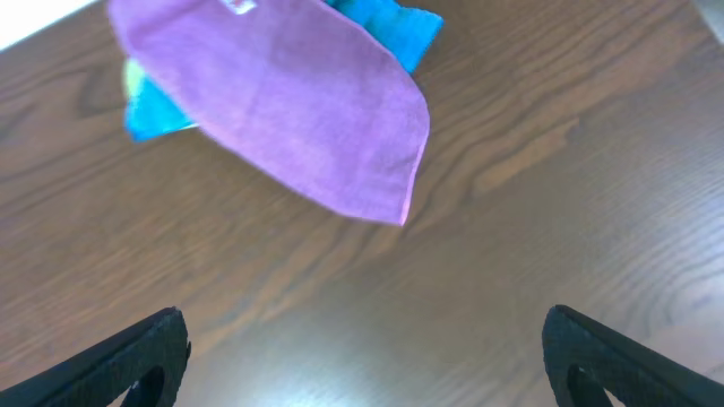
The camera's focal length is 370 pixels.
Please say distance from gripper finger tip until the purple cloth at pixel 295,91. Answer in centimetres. It's 24.6 centimetres.
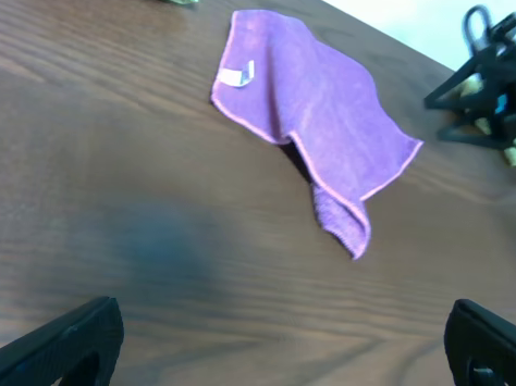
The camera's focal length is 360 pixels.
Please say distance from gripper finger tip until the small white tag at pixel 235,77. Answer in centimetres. It's 30.8 centimetres.
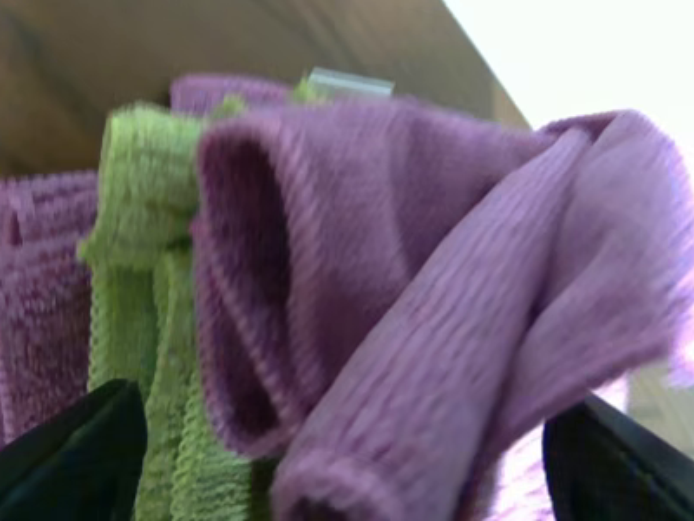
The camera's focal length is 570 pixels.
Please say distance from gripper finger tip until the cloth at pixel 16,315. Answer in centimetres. It's 6.0 centimetres.
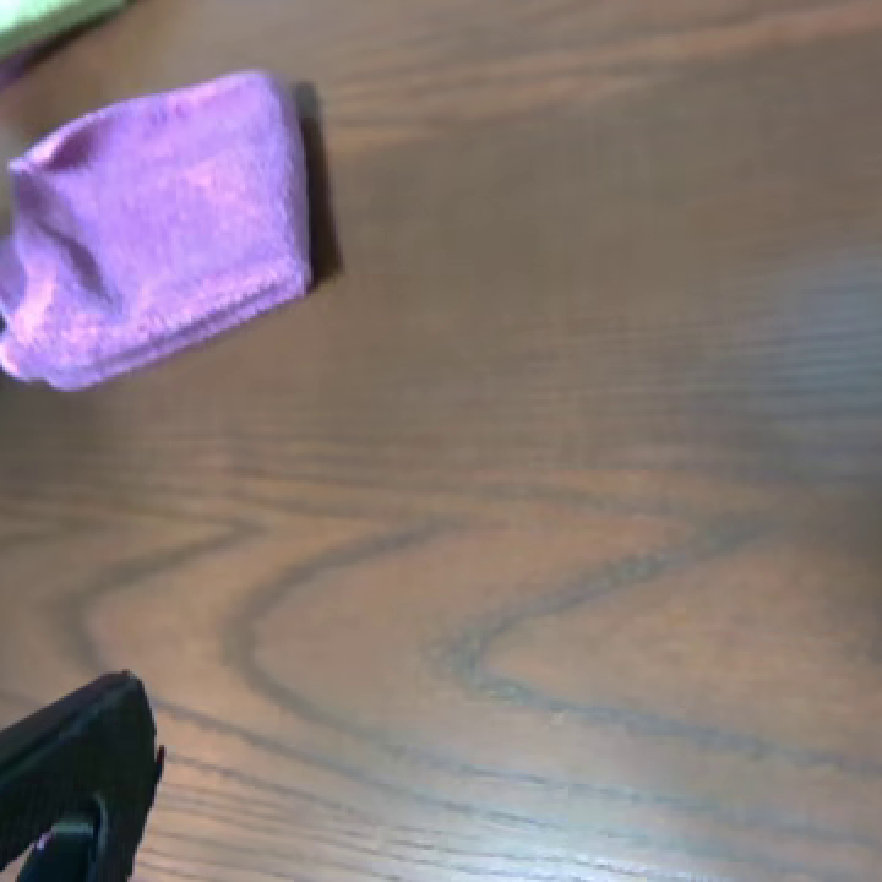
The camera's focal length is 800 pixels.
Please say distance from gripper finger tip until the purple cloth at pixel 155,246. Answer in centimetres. It's 32.5 centimetres.
